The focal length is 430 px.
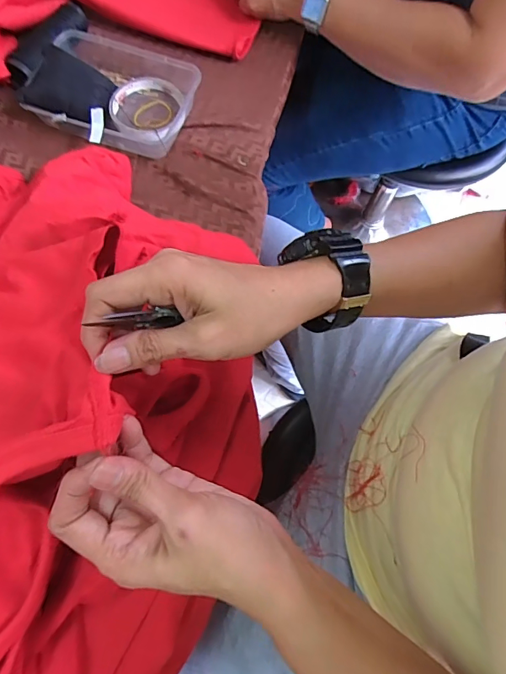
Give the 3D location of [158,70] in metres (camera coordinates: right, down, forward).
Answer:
(-0.111, -0.313, 0.506)

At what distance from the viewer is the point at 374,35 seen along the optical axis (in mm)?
489

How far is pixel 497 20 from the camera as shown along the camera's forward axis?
430mm

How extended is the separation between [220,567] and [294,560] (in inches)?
1.81

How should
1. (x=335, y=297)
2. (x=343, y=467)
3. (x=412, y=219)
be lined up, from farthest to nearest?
1. (x=412, y=219)
2. (x=343, y=467)
3. (x=335, y=297)

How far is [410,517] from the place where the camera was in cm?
33.6

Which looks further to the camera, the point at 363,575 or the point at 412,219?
the point at 412,219

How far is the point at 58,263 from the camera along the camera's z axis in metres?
0.331

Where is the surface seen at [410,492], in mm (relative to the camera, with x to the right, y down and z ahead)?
(123, 122, 341)

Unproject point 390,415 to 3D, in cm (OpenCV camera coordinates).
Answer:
(13.7, 7.8, 43.5)

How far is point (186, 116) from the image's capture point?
1.653ft

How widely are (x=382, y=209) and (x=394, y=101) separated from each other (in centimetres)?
47.9

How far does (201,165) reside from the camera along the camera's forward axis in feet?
1.585

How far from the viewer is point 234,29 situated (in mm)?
535

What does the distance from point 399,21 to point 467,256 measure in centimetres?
33.3

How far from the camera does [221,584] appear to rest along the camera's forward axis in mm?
216

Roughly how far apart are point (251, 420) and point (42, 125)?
1.339 ft

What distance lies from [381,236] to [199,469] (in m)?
0.893

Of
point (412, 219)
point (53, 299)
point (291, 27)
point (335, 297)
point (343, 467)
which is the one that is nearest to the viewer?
point (335, 297)

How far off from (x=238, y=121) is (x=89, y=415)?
1.356 feet

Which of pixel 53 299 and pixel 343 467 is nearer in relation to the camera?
pixel 53 299

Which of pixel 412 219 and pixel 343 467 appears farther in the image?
pixel 412 219

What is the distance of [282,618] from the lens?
0.223m
